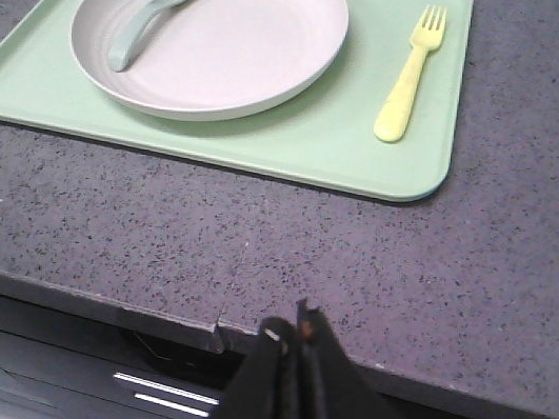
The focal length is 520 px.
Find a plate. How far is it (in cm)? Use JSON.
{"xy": [223, 56], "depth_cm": 43.3}
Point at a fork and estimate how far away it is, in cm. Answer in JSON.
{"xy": [427, 35], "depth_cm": 43.8}
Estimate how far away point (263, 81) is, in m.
0.415
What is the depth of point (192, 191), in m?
0.359
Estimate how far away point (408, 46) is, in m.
0.437
